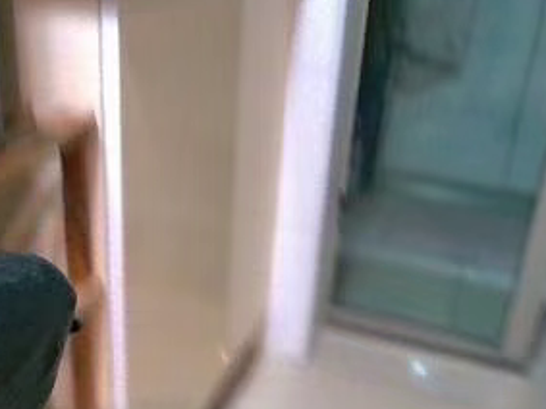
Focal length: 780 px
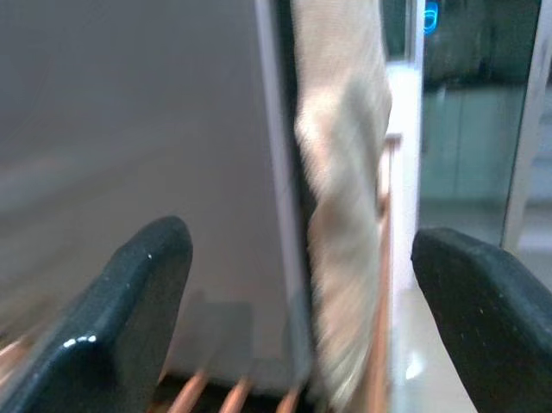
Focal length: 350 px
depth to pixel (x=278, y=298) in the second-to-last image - 55 inches
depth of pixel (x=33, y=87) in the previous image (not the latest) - 30 inches
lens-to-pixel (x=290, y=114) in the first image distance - 49 inches
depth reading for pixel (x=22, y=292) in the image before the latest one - 3 inches
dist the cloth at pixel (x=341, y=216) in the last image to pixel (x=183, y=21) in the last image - 6 inches
